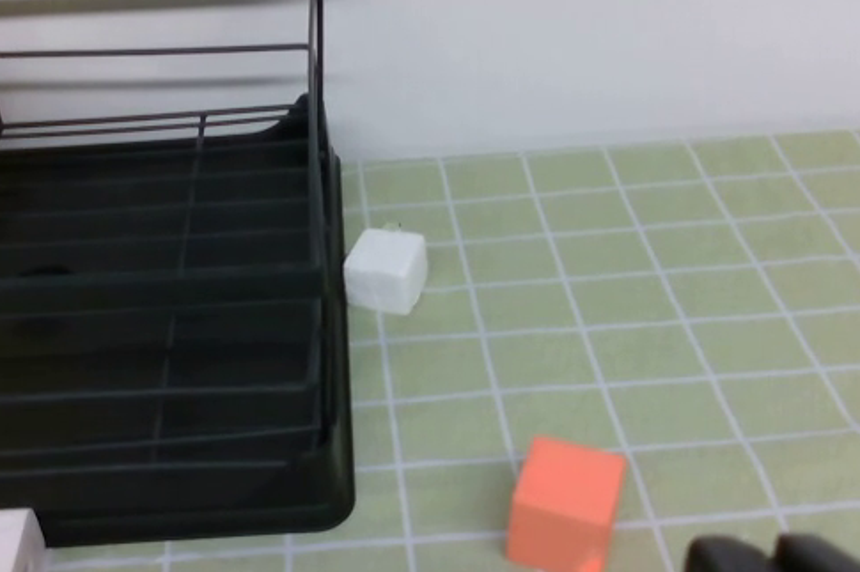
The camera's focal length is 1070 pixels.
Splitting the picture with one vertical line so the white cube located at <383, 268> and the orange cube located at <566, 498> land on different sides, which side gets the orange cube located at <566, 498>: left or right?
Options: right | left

right

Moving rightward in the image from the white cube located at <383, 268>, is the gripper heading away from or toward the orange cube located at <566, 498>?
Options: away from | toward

toward

